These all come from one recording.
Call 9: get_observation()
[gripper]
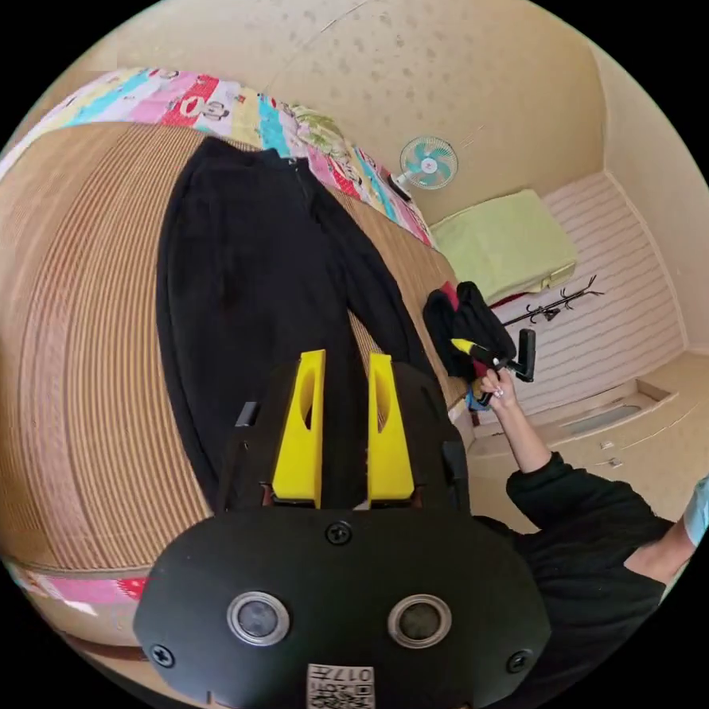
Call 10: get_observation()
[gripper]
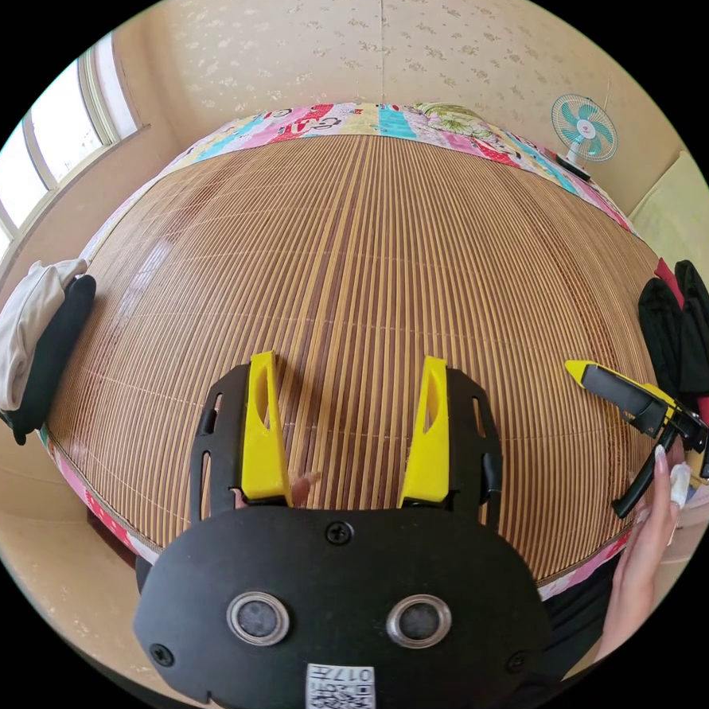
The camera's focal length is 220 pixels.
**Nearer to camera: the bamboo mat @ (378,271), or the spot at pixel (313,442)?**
The spot at pixel (313,442)

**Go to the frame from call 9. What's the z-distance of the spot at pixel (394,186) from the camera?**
104.7 cm

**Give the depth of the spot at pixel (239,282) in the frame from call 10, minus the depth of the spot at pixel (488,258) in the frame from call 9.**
-144.5 cm

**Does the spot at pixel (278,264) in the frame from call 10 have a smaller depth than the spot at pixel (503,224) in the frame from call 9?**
Yes

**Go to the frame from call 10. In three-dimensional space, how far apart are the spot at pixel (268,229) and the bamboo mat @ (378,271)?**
13.0 cm

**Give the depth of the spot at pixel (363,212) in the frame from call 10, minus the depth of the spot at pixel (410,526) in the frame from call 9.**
17.1 cm

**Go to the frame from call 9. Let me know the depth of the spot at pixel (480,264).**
166.4 cm

